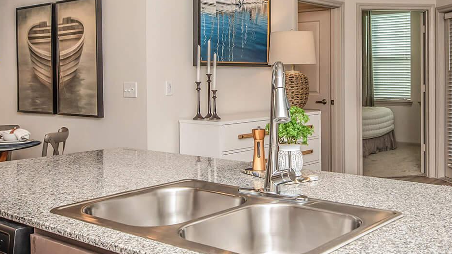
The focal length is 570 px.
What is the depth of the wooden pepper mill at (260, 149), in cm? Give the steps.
Endpoints: (259, 128), (259, 171)
Physical size: about 14.9 cm
Size in pixels = 171 - 128 = 43 px
Distance from the camera = focal length * physical size / size in pixels = 570 * 14.9 / 43 = 197.5 cm
